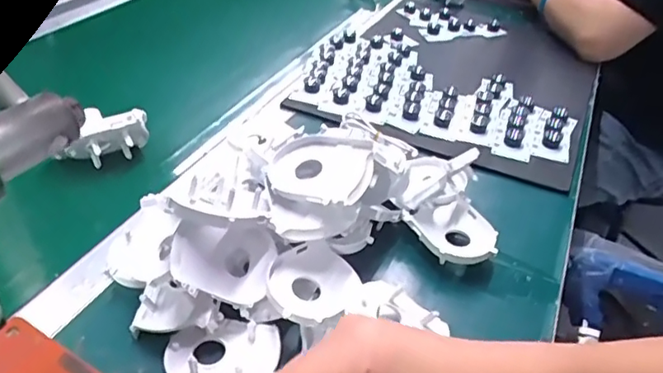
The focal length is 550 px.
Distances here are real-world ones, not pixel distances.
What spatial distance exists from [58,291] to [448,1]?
82.9cm

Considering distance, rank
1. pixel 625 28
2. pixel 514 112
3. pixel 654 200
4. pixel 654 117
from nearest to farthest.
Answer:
1. pixel 514 112
2. pixel 625 28
3. pixel 654 117
4. pixel 654 200

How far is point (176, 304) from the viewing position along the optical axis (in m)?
0.417

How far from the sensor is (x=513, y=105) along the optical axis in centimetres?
71.3

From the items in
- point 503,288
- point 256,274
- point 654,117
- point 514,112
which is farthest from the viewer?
point 654,117

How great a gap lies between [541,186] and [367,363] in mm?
456

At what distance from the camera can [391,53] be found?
804mm

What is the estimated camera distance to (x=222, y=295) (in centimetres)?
40.4

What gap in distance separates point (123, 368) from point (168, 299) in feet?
0.188

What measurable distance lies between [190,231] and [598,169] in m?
0.837

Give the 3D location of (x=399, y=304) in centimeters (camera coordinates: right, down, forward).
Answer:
(5.3, 9.1, 42.5)

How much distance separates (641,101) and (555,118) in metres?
0.332

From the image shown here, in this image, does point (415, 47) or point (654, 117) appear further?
point (654, 117)

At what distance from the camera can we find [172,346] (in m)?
0.404

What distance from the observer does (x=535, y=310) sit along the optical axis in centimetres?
47.6

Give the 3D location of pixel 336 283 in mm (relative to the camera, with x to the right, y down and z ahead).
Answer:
(4, 78, 440)

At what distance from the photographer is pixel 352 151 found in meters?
0.447

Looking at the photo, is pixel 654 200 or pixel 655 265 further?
pixel 654 200

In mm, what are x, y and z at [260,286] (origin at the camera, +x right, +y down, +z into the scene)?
(-53, 76, 415)

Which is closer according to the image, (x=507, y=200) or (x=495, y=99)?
(x=507, y=200)

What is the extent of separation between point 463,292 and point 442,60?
49.9 cm

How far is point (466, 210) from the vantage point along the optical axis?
1.740 feet

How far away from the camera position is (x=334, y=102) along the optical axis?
0.689 meters
